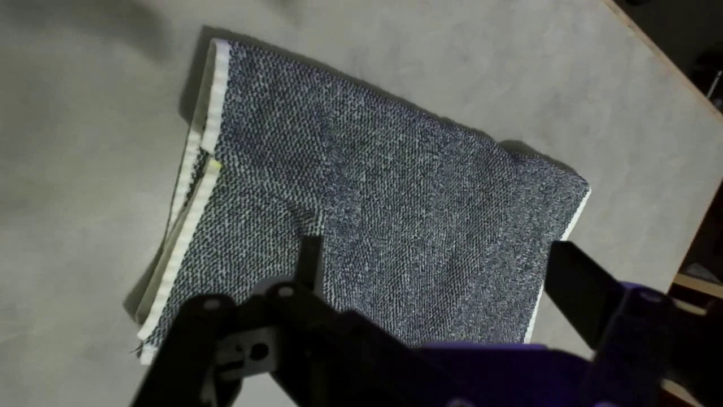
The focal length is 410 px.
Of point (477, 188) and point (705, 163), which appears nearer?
point (477, 188)

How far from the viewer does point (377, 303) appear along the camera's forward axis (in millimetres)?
353

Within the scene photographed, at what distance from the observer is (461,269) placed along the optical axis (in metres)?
0.391

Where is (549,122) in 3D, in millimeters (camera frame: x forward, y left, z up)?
(424, -192, 85)

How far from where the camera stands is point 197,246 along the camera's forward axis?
0.264 meters

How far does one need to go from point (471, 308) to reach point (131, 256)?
12.15 inches

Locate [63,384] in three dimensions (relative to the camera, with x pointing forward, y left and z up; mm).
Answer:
(265, 190, -114)

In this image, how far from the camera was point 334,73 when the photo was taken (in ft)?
0.961

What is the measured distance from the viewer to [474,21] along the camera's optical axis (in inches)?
13.37

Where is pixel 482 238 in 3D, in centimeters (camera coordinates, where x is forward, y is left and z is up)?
(39.1, -11.3, -3.1)

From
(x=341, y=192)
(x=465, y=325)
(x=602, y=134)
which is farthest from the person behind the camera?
(x=602, y=134)

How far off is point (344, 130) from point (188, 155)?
104 millimetres

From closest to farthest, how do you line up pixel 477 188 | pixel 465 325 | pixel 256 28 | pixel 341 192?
pixel 256 28
pixel 341 192
pixel 477 188
pixel 465 325

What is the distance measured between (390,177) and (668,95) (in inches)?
16.79

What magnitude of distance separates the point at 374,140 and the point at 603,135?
318mm

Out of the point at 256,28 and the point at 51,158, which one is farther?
the point at 256,28

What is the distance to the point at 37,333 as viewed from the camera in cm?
25.0

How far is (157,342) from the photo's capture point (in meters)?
0.264

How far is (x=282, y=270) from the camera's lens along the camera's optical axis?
300 mm

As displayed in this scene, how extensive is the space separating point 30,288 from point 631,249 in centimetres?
67.1

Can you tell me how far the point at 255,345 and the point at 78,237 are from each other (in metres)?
0.196

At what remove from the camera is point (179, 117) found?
25.4cm
